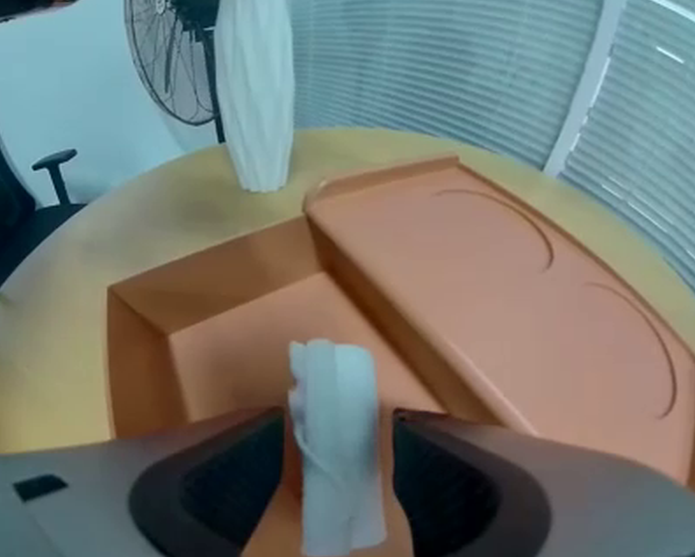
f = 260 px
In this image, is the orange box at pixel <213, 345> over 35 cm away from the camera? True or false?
False
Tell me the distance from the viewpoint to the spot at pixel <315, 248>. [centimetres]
About 19.4 cm
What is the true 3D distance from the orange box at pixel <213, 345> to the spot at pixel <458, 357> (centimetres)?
About 15.2 cm
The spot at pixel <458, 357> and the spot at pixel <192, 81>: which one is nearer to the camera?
The spot at pixel <458, 357>
